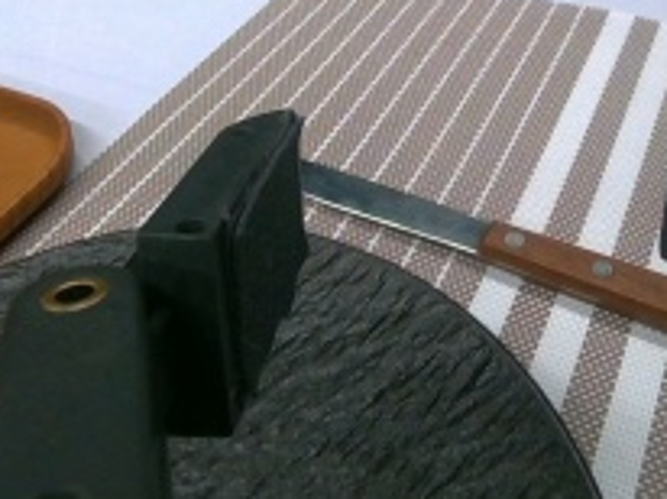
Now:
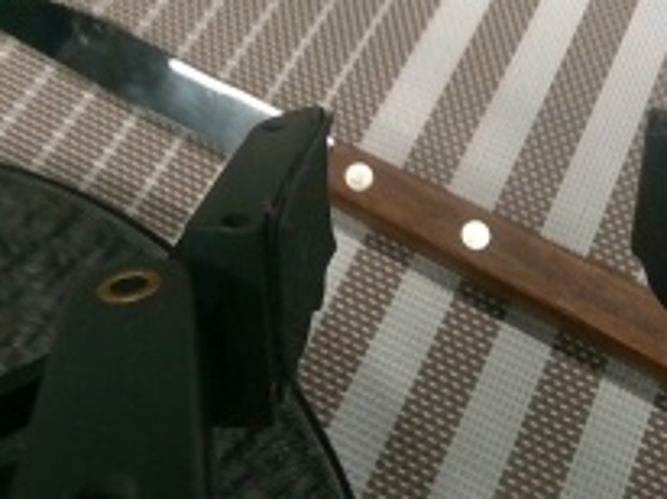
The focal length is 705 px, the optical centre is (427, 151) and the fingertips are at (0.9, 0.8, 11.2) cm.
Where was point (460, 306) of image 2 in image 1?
[595, 326]
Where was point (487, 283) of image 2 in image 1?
[614, 302]
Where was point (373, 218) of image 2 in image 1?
[527, 266]
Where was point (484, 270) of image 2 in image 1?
[611, 291]
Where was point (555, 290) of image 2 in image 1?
[665, 301]
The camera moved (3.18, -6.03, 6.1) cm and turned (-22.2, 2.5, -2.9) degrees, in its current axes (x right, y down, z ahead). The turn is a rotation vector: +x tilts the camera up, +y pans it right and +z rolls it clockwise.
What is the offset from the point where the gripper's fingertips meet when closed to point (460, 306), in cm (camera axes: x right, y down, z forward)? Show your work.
In image 1: (595, 326)
Lens distortion: small
Corrected for the turn = (595, 326) rotated by (22.2, -2.5, 2.9) degrees = (557, 56)
Disparity in y = 56 - 306 = -250 px
Pixels from centre = 56 - 151 = -95 px
Depth = (focal length × move down - pixels from centre × move ahead) / disparity = (705 × (-6.03) - (-95) × 6.1) / (-250) = (-4251.15 - (-579.5)) / (-250) = -3671.65 / (-250) = 14.7 cm
Right of the camera = (x - centre x) × depth / focal length = (460 - 427) × 14.7 / 705 = 0.7 cm
Down from the camera = (y - centre y) × depth / focal length = (306 - 151) × 14.7 / 705 = 3.2 cm
From the fingertips = (right, down, depth) - fingertips = (0.7, 3.2, 14.7) - (0.9, 0.8, 11.2) = (-0.2, 2.4, 3.5) cm
If I closed now, would that point be between the fingertips? no
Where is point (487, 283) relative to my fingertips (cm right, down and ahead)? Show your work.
In image 1: (614, 302)
Lens distortion: small
Corrected for the turn = (614, 302) rotated by (22.2, -2.5, 2.9) degrees = (579, 34)
Disparity in y = 34 - 283 = -249 px
Pixels from centre = 34 - 151 = -117 px
Depth = (focal length × move down - pixels from centre × move ahead) / disparity = (705 × (-6.03) - (-117) × 6.1) / (-249) = (-4251.15 - (-713.7)) / (-249) = -3537.45 / (-249) = 14.2 cm
Right of the camera = (x - centre x) × depth / focal length = (487 - 427) × 14.2 / 705 = 1.2 cm
Down from the camera = (y - centre y) × depth / focal length = (283 - 151) × 14.2 / 705 = 2.7 cm
From the fingertips = (right, down, depth) - fingertips = (1.2, 2.7, 14.2) - (0.9, 0.8, 11.2) = (0.3, 1.9, 3.0) cm
If I closed now, would that point be between the fingertips? no
